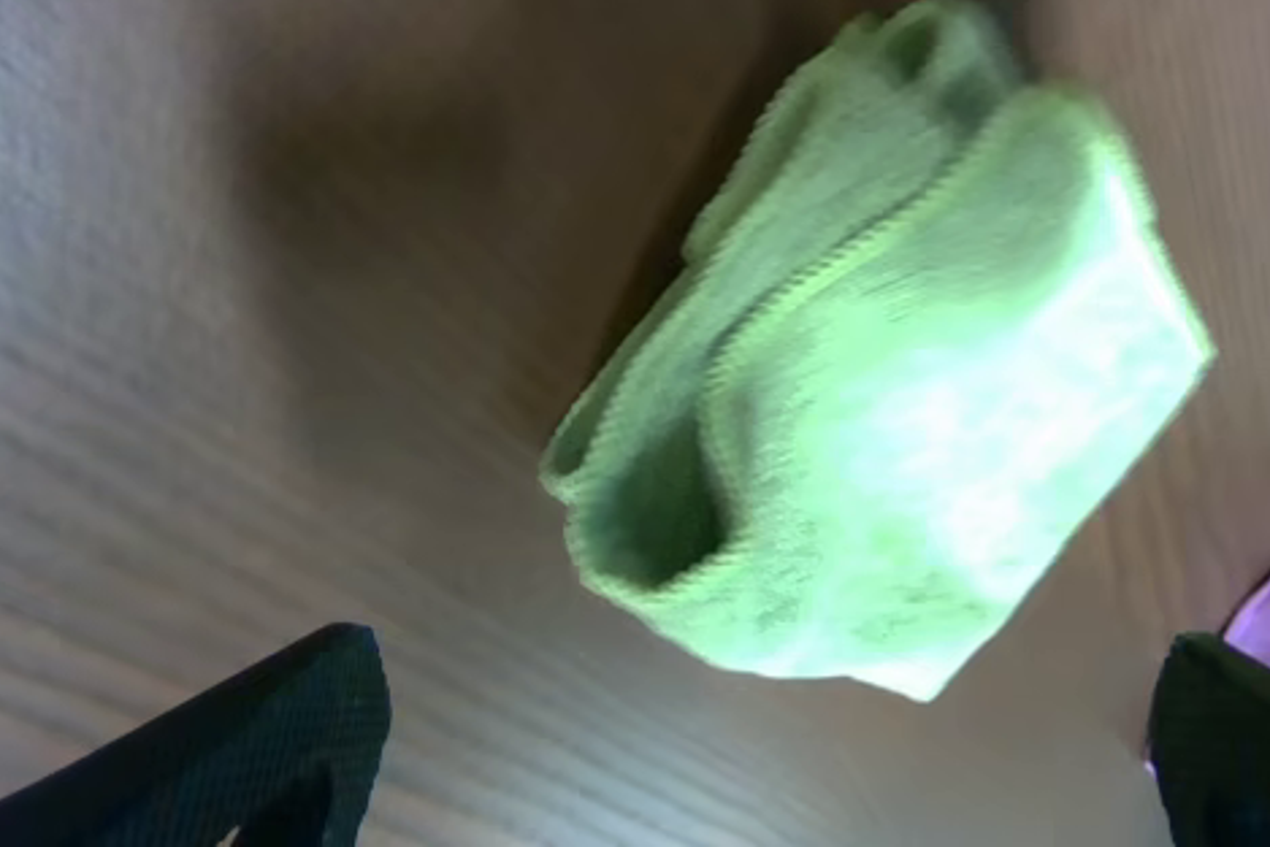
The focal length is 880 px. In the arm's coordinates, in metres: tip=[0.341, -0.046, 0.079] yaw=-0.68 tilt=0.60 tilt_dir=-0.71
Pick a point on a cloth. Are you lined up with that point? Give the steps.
Cloth: pixel (900, 377)
Where the gripper would land if lowered vertically: (475, 357)
Gap right in the image: about 0.076 m
Gap up in the image: about -0.011 m
Image right, in the arm's axes = (cos(yaw), sin(yaw)) = (cos(-0.68), sin(-0.68)) = (0.778, -0.629)
Image up, in the arm's axes = (-sin(yaw), cos(yaw)) = (0.629, 0.778)
Move = gap right * image right + gap up * image up = 0.076 * (0.778, -0.629) + (-0.011) * (0.629, 0.778) = (0.052, -0.056) m
New position = tip + move = (0.341, -0.046) + (0.052, -0.056) = (0.393, -0.102) m
Length of the move = sqrt(0.052^2 + (-0.056)^2) = 0.076 m
Lined up (within 0.02 m)? 0.076 >= 0.02, so no
